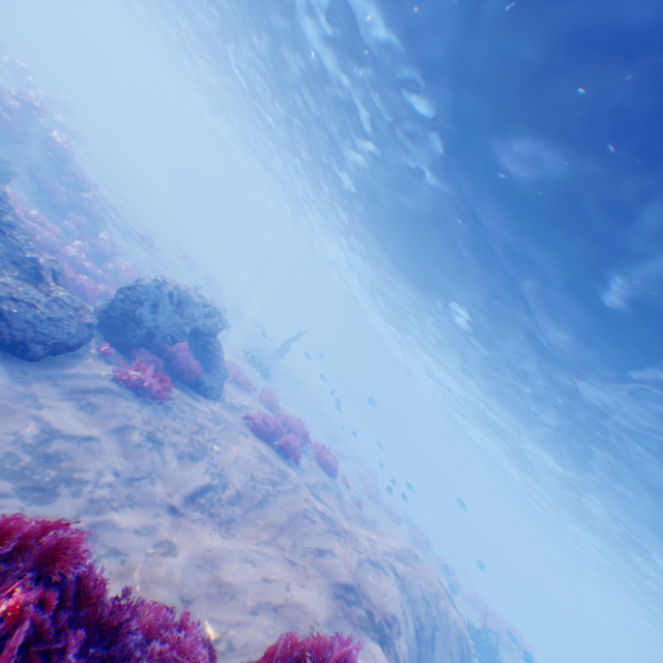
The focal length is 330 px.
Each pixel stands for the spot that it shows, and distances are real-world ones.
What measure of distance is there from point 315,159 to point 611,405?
72.7 ft

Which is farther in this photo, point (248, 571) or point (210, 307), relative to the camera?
point (210, 307)

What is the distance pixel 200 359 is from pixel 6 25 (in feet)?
159

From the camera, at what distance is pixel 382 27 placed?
33.9 ft

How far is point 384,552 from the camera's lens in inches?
350

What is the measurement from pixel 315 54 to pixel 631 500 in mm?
27656

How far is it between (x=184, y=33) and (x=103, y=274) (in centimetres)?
2885

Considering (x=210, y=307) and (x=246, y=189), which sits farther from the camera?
(x=246, y=189)

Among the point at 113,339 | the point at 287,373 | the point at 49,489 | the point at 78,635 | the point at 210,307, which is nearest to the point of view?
the point at 78,635

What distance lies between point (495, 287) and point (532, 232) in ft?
14.5

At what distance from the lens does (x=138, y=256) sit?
20.4m

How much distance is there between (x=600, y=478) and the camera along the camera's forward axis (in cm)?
1956

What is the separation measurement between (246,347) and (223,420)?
872 inches

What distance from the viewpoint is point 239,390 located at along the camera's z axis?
1589cm

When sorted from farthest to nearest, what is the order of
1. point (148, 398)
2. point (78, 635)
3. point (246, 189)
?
point (246, 189) → point (148, 398) → point (78, 635)

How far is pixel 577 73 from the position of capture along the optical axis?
684 centimetres

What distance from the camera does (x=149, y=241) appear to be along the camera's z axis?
22812 mm

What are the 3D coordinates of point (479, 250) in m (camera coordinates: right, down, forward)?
(6.30, -3.47, 14.14)

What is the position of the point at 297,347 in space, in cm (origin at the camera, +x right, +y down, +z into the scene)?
(-671, 320, 6606)

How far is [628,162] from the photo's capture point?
7.17 metres

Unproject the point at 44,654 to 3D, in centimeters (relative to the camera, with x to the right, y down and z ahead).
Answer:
(-172, 193, 199)

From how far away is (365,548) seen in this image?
802 centimetres

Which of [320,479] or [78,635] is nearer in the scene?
[78,635]
